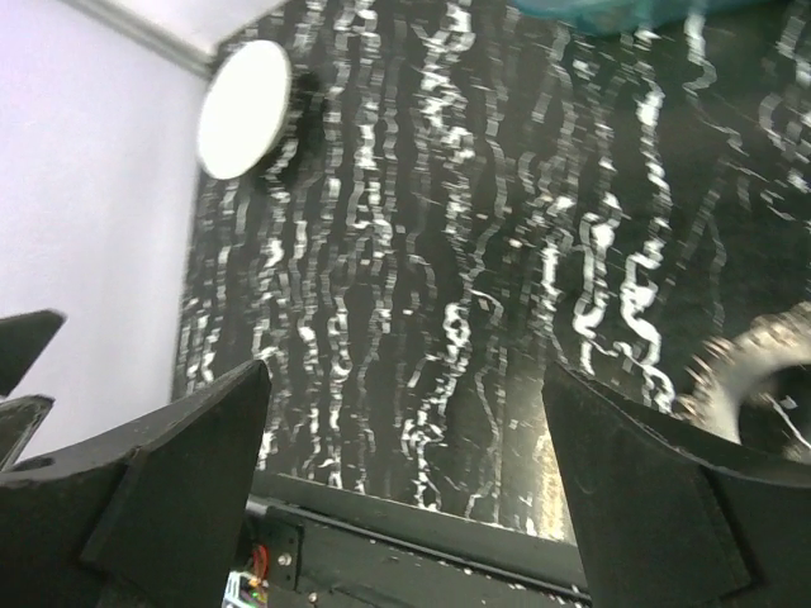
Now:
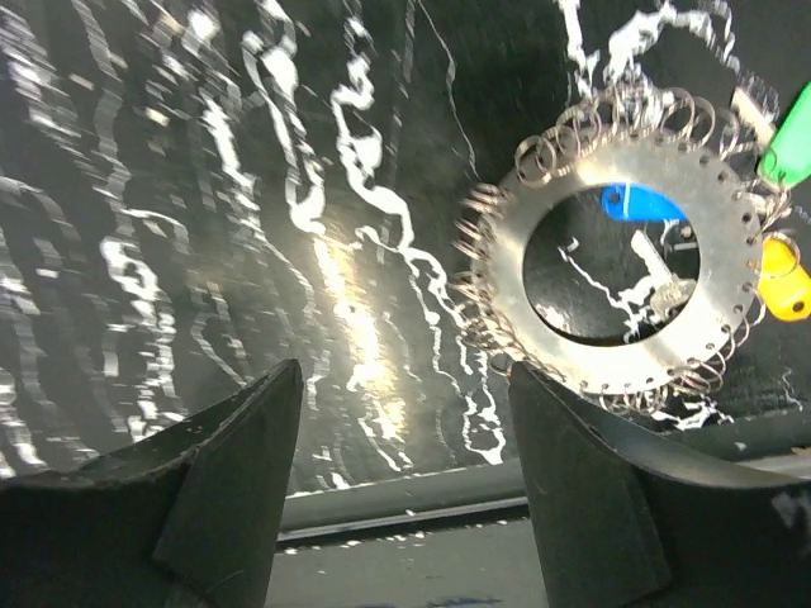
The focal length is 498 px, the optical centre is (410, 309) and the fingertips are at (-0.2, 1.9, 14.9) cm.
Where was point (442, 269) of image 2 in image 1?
[671, 388]
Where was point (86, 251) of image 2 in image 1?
[436, 306]
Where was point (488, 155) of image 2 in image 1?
[732, 319]
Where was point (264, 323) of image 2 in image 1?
[526, 385]
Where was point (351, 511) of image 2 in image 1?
[530, 565]
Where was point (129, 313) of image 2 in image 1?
[442, 351]
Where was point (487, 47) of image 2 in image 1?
[750, 252]
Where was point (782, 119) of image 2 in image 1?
out of view
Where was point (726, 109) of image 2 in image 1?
out of view
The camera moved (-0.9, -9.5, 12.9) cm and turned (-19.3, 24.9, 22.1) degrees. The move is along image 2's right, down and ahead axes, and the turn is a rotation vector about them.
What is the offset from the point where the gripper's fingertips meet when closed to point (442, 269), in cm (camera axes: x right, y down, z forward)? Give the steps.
In image 1: (671, 388)
Lens distortion: small
With the camera's turn undone = (671, 388) rotated by (19.3, -24.9, -22.1) degrees = (419, 165)
Parallax in y = 165 - 269 = -104 px
Pixels from centre = 165 - 309 = -144 px
Depth = (focal length × move down - pixels from centre × move ahead) / parallax = (498 × (-9.5) - (-144) × 12.9) / (-104) = (-4731 - (-1857.6)) / (-104) = -2873.4 / (-104) = 27.6 cm
Right of the camera = (x - centre x) × depth / focal length = (442 - 410) × 27.6 / 498 = 1.8 cm
Down from the camera = (y - centre y) × depth / focal length = (269 - 309) × 27.6 / 498 = -2.2 cm
From the fingertips = (right, down, depth) - fingertips = (1.8, -2.2, 27.6) - (-0.2, 1.9, 14.9) = (2.0, -4.1, 12.7) cm
Between the fingers? no
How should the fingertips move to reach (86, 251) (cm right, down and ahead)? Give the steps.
In image 1: (436, 306)
Lens distortion: small
With the camera's turn undone = (436, 306) rotated by (19.3, -24.9, -22.1) degrees = (168, 161)
Parallax in y = 161 - 251 = -90 px
Pixels from centre = 161 - 309 = -148 px
Depth = (focal length × move down - pixels from centre × move ahead) / parallax = (498 × (-9.5) - (-148) × 12.9) / (-90) = (-4731 - (-1909.2)) / (-90) = -2821.8 / (-90) = 31.4 cm
Right of the camera ≈ -20.7 cm
Down from the camera ≈ -3.7 cm
From the fingertips = (right, down, depth) - fingertips = (-20.7, -3.7, 31.4) - (-0.2, 1.9, 14.9) = (-20.5, -5.6, 16.5) cm
Between the fingers? no
